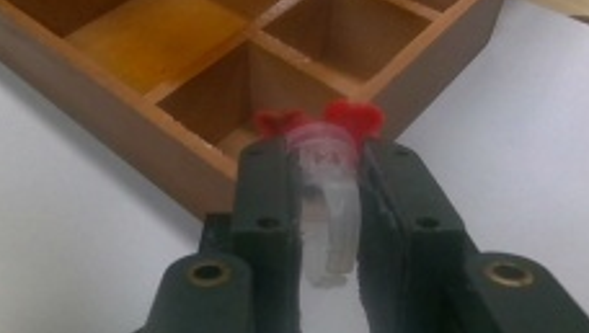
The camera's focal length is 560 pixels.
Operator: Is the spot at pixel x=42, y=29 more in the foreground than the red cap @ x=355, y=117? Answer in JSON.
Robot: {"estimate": false}
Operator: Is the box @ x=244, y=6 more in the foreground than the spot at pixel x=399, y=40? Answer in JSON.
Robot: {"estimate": false}
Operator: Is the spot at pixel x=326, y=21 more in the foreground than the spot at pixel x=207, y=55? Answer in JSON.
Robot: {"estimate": false}
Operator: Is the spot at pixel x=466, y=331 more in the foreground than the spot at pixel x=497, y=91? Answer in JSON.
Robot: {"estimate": true}
